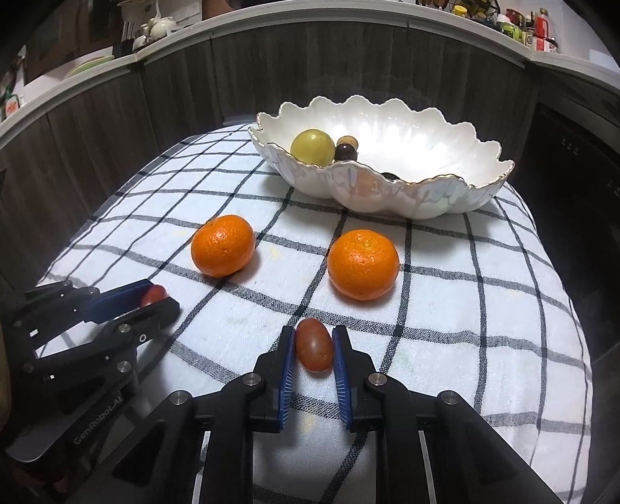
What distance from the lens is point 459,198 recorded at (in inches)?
5.76

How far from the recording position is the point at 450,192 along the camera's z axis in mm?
139

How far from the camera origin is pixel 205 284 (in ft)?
0.53

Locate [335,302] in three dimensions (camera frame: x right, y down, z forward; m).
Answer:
(0.016, 0.031, 0.149)

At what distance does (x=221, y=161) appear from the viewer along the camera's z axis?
0.31 metres

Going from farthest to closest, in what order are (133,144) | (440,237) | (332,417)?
(133,144) → (440,237) → (332,417)

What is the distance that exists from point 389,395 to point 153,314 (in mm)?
129

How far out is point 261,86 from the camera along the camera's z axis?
0.62m

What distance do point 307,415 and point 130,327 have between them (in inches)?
3.96

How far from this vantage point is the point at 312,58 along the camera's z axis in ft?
1.74

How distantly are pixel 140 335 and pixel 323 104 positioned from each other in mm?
362

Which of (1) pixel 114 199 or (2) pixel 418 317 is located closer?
(2) pixel 418 317

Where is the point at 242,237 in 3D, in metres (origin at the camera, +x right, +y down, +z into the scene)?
(-0.043, -0.010, 0.153)

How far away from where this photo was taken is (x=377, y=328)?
0.13 meters

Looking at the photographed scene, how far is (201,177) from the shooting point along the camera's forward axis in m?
0.28

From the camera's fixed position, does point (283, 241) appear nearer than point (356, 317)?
No

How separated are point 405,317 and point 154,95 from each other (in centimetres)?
110.5

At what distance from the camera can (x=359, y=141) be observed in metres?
0.33

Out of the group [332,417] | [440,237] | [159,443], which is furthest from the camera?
[440,237]

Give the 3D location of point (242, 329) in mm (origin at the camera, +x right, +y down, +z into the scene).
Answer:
(-40, 46, 137)

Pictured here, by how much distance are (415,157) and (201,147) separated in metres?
0.34

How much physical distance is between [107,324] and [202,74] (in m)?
0.87

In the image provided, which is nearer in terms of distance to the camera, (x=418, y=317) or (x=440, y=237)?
(x=418, y=317)
